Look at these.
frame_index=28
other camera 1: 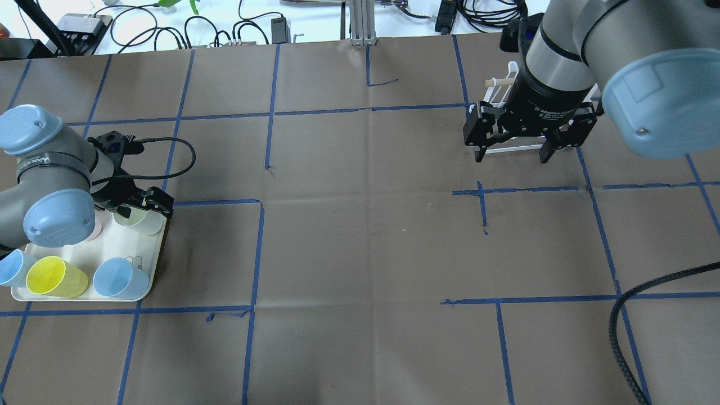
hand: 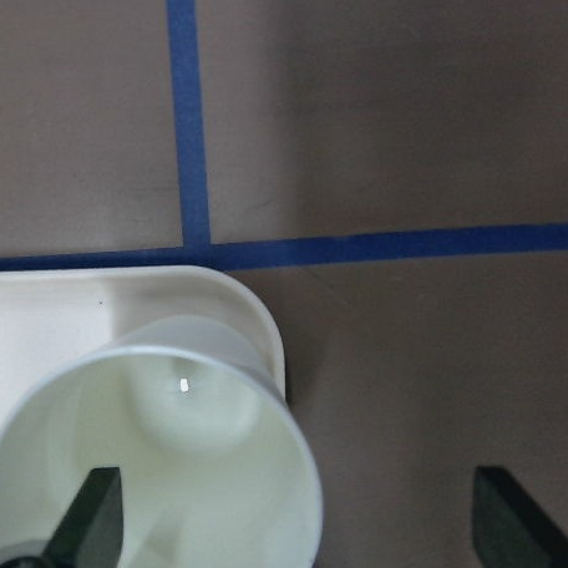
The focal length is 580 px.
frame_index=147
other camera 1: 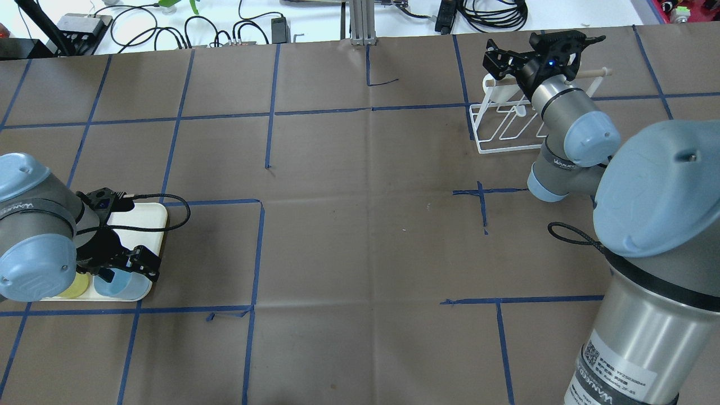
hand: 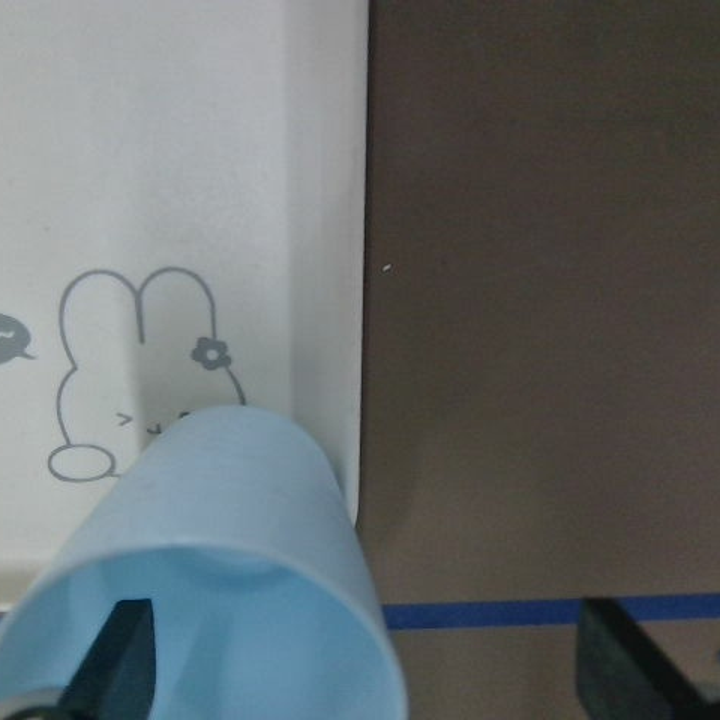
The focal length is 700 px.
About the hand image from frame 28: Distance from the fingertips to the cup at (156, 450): 7.6 cm.
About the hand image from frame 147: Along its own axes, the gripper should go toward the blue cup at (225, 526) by 2.8 cm left and 3.3 cm up.
